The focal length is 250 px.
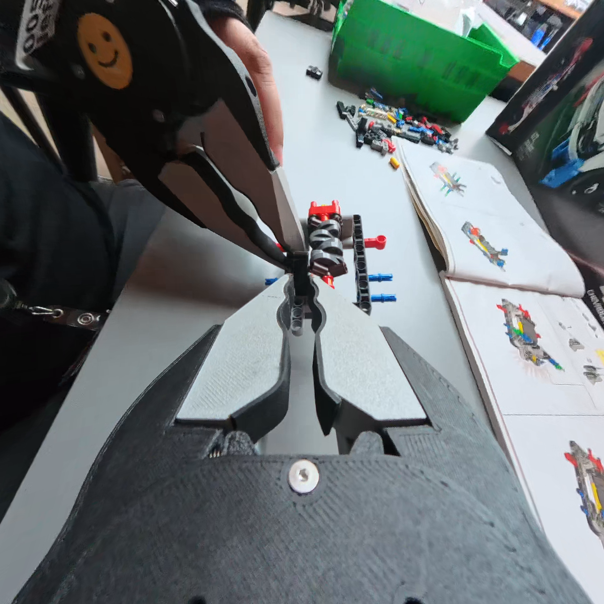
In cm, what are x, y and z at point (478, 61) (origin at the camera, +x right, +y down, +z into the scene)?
(28.4, -38.9, 40.9)

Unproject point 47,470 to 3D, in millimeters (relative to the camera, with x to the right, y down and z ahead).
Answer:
(-125, 83, 125)

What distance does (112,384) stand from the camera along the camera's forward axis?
0.488ft

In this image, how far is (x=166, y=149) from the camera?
14.5 cm

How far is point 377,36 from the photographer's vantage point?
0.398 meters

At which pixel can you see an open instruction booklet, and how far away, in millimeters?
(490,228), 327 millimeters

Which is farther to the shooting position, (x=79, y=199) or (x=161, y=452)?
(x=79, y=199)

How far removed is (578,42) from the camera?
0.378 metres

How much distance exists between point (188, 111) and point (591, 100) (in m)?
0.566

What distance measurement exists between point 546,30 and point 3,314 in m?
3.745

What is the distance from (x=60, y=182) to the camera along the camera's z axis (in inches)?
8.69

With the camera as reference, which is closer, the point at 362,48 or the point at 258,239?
the point at 258,239

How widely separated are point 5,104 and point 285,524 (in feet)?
4.806

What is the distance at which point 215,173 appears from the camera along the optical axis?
6.30 inches

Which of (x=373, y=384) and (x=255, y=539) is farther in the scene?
(x=373, y=384)

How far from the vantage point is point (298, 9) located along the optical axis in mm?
646

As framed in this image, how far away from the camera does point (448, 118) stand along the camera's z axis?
0.488m

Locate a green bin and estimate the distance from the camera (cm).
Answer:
[408, 65], 42.5 cm

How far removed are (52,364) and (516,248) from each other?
493mm

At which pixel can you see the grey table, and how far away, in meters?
[330, 183], 0.300 meters
